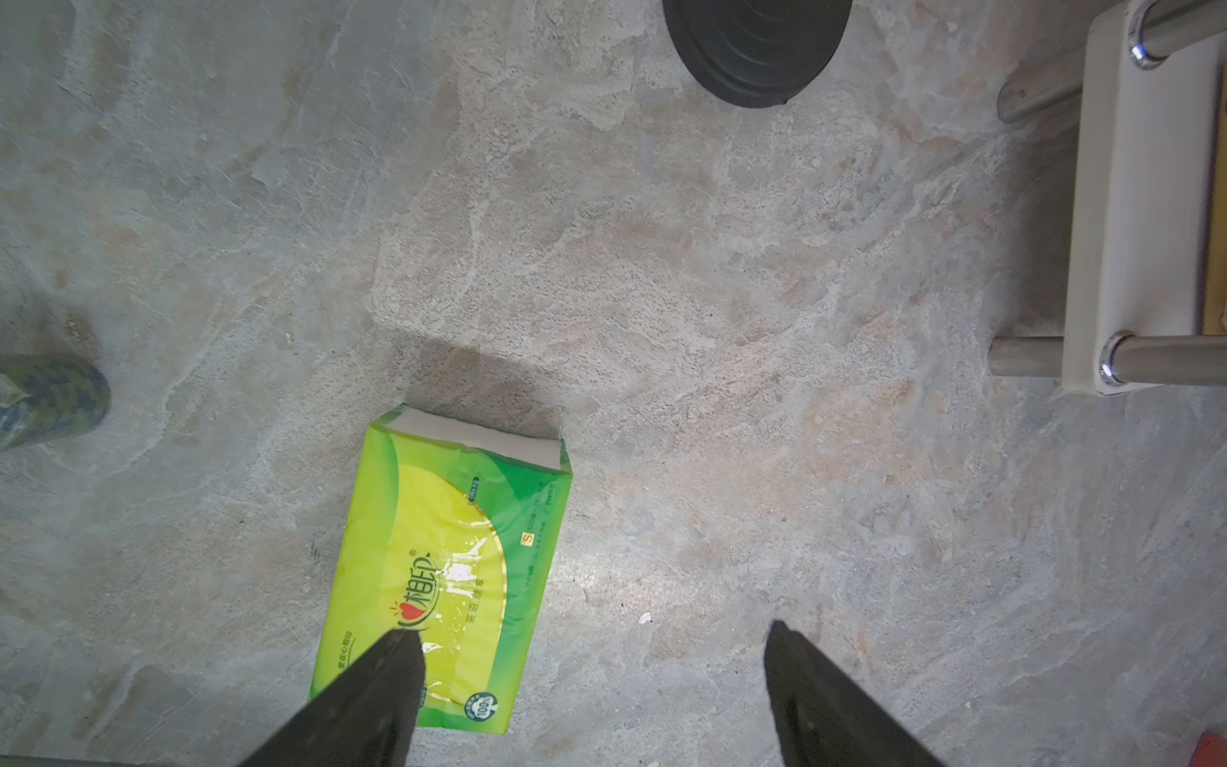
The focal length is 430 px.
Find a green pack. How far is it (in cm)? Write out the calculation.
Location: (462, 491)
Opposite edges: (341, 550), (542, 594)
Size in pixels = √((542 - 341)² + (594 - 550)²) = 206 px
Physical size ≈ 9.1 cm
Distance from the camera = focal length × physical size / size in pixels = 430 × 9.1 / 206 = 19.0 cm
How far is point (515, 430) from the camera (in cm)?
25.7
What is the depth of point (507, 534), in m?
0.196
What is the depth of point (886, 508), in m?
0.313
